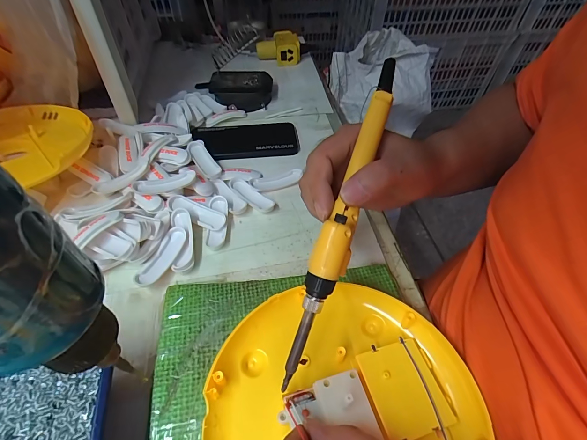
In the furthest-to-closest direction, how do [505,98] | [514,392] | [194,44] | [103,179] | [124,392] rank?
[194,44] > [103,179] > [505,98] > [124,392] > [514,392]

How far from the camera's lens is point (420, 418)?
0.201m

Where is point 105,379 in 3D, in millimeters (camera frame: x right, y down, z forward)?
(-126, 106, 204)

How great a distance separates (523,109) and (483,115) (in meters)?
0.035

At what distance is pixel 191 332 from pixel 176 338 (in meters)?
0.013

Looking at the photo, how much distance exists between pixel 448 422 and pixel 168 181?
1.158ft

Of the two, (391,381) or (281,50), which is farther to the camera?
(281,50)

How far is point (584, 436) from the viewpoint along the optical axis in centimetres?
18.0

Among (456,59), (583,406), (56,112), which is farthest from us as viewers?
(456,59)

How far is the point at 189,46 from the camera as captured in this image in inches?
28.03

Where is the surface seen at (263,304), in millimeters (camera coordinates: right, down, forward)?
(-24, 69, 250)

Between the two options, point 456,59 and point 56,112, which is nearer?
point 56,112

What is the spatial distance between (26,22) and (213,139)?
235mm

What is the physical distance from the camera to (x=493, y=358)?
225 millimetres

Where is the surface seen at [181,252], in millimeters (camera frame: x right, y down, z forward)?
(-117, 33, 317)

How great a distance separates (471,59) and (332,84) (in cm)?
146.2

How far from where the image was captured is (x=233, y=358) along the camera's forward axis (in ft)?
0.767

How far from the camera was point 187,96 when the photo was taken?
53.2 centimetres

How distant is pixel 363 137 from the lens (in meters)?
0.223

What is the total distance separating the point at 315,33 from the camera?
200.8cm

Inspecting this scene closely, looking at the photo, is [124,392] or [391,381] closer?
[391,381]

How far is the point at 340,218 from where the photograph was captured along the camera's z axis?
192mm

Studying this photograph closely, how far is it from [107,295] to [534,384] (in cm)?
35.8
